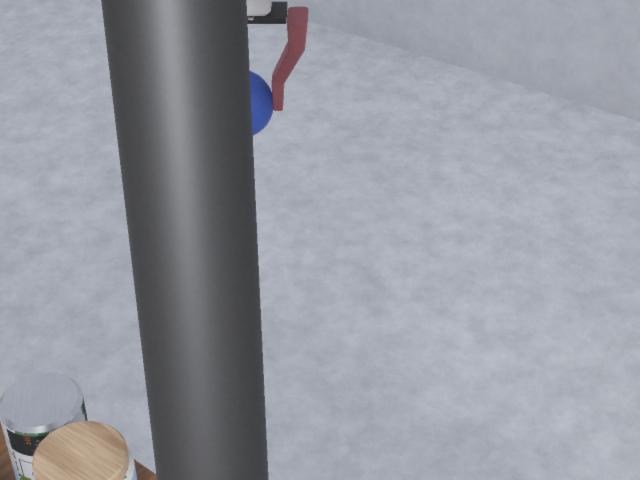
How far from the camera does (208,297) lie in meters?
0.42

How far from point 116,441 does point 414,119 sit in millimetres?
2403

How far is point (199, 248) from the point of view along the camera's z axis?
405 millimetres

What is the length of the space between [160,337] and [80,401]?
23.12 inches

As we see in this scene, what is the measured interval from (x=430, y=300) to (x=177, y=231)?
7.325ft

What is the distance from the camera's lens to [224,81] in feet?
1.24

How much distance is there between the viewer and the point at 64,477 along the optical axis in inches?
34.94

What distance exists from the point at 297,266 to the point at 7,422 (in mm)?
1755

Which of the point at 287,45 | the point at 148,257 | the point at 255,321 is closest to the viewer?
the point at 148,257

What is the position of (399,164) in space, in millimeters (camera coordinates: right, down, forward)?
(217, -206, 3044)

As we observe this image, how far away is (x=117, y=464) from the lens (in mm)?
897

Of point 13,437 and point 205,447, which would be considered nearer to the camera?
point 205,447

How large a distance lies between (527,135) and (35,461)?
96.18 inches

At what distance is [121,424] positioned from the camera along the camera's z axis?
2.31m

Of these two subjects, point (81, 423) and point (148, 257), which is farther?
point (81, 423)

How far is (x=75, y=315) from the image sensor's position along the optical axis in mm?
2573

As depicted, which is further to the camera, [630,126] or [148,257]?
[630,126]

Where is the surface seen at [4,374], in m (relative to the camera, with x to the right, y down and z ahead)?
(-0.686, 0.292, 2.426)

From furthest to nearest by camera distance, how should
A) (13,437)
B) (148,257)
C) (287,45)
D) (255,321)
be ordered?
(13,437) → (287,45) → (255,321) → (148,257)

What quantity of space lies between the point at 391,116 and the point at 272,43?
1.865 feet

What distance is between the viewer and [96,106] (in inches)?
129.39

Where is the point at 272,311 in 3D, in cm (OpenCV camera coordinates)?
(-11.0, 16.5, 258.0)

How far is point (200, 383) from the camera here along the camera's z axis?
1.433ft
